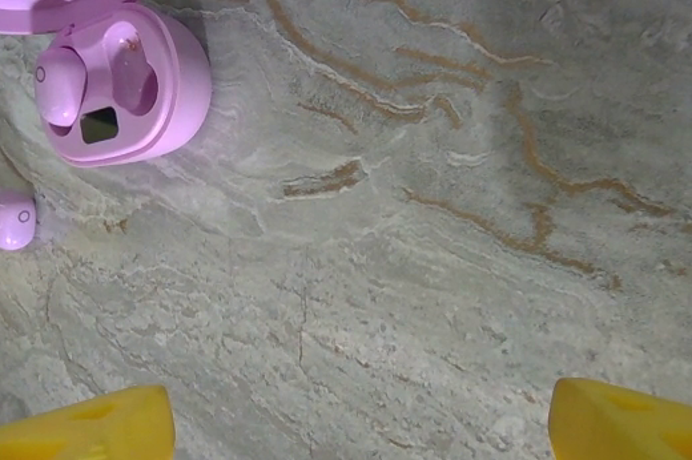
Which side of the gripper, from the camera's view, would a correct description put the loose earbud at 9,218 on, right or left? left
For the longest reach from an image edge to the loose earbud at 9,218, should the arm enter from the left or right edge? right
